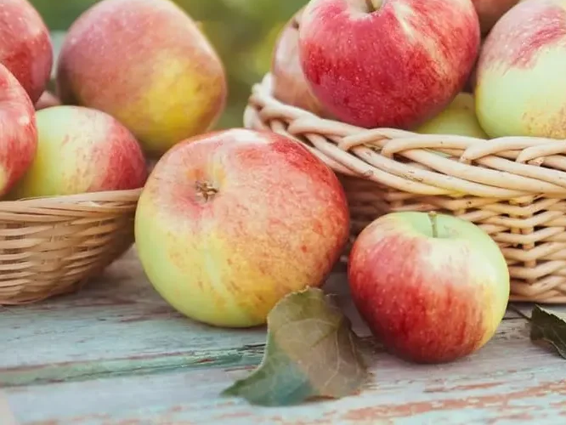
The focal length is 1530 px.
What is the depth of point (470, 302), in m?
0.563
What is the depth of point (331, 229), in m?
0.604
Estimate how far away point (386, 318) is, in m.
0.567
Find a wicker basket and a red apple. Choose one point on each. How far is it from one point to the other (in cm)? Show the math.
Wicker basket: pixel (553, 191), depth ≈ 60.2 cm
Red apple: pixel (239, 223), depth ≈ 58.4 cm
Offset across the image ≈ 12.2 cm
Depth offset = 60.2 - 58.4 = 1.8 cm
Straight-line distance = sqrt(offset across the image^2 + depth offset^2) = sqrt(12.2^2 + 1.8^2) = 12.3 cm
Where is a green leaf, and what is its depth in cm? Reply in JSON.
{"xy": [305, 354], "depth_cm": 54.5}
